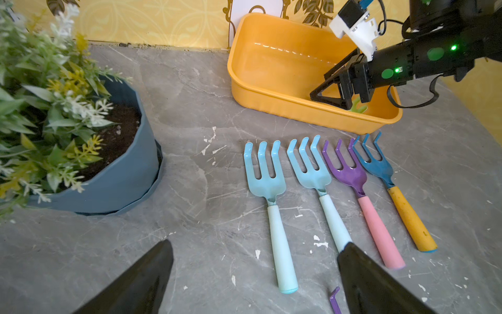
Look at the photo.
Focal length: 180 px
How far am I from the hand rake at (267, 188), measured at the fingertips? 8 inches
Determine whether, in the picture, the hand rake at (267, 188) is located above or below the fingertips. Above
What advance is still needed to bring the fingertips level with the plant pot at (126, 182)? 4 inches
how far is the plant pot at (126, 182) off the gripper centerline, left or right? Left: 5 inches
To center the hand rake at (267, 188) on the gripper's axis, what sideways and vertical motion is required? Right: 1 inch, then down: 4 inches
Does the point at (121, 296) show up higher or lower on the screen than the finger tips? Lower
